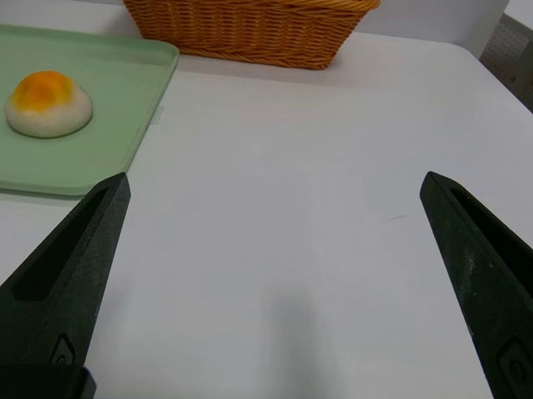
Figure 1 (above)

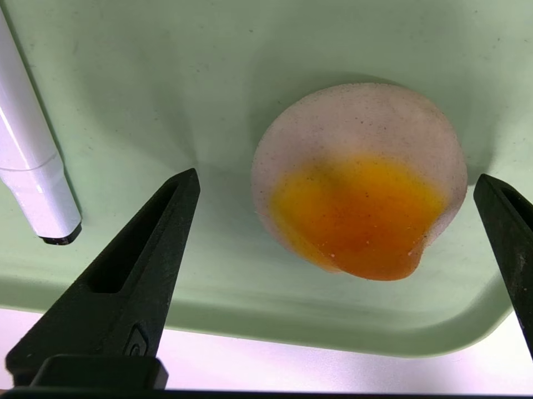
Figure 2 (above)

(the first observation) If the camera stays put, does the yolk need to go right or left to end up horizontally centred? right
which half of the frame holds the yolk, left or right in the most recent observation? right
